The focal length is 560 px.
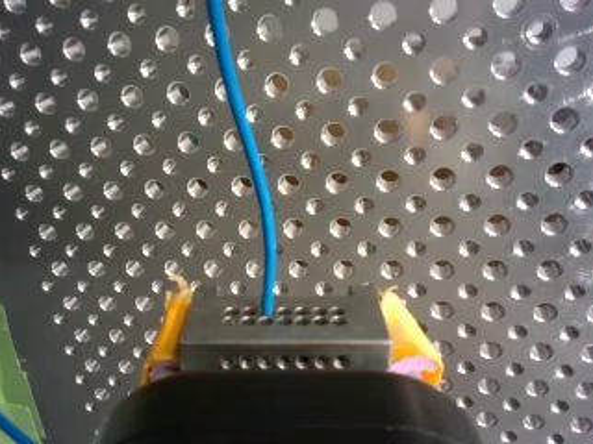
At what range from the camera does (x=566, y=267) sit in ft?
0.733

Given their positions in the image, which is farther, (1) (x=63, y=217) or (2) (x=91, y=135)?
(1) (x=63, y=217)

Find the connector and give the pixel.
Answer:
[284,320]

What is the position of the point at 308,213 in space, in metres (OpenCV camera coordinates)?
(0.005, -0.003, 0.233)

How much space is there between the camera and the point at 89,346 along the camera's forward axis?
11.43 inches

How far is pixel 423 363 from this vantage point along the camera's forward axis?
0.112m

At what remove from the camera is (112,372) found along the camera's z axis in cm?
29.6

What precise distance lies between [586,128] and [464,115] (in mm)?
41

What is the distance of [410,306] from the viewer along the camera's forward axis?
24.4 centimetres

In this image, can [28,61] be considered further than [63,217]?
No

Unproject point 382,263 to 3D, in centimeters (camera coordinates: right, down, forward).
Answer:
(3.6, 1.8, 23.7)

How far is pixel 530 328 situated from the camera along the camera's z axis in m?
0.238

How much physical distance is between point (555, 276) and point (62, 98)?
213 mm

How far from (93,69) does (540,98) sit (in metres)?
0.168

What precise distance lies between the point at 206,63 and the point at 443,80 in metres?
0.088

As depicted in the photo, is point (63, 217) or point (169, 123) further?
point (63, 217)

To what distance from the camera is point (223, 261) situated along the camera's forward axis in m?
0.251

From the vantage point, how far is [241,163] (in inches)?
9.00
